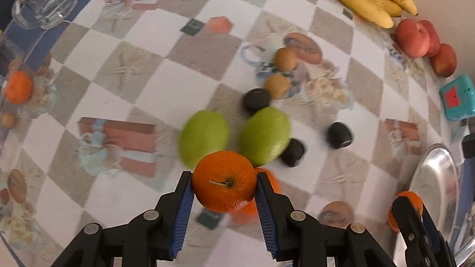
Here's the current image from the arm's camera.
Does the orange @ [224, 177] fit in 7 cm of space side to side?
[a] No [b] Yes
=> [b] Yes
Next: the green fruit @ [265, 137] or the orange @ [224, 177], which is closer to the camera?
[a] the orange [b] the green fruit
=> [a] the orange
